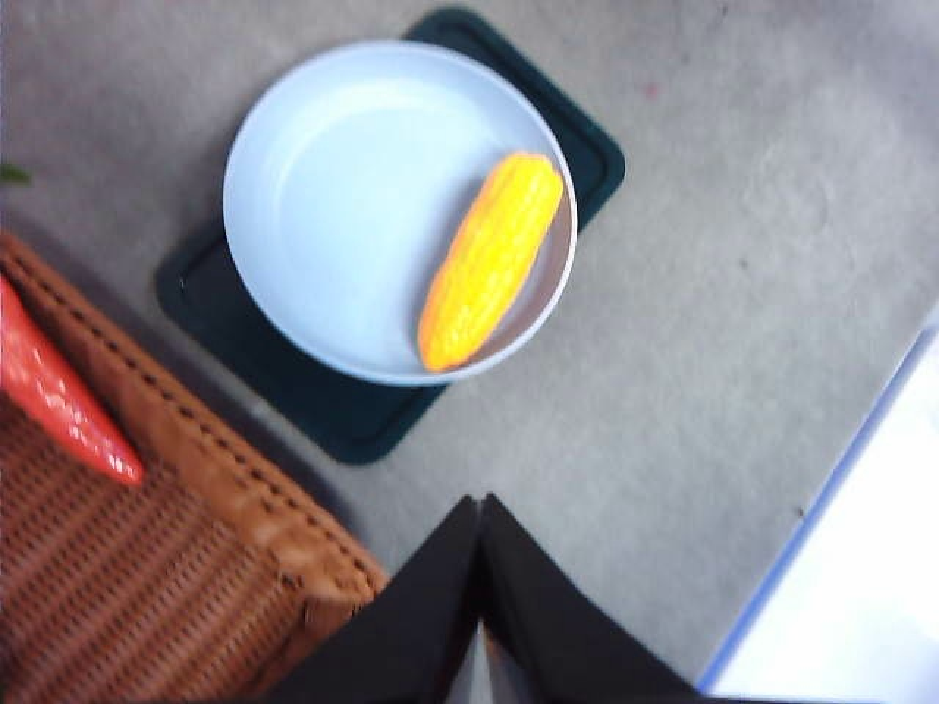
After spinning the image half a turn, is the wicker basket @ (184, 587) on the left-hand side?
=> no
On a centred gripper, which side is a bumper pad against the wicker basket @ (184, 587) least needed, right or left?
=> right
